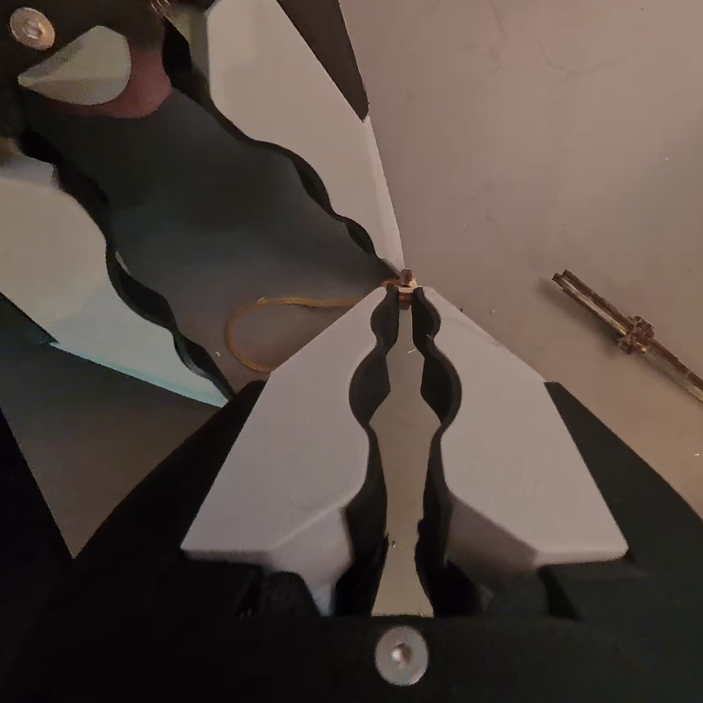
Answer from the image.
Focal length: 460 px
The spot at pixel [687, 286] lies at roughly 0.169 m from the camera.
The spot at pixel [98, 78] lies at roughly 0.118 m from the camera.
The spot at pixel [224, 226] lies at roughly 0.180 m from the camera.
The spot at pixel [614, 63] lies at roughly 0.159 m from the camera.
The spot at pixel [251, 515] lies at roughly 0.071 m from the camera.
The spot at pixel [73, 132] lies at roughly 0.178 m from the camera.
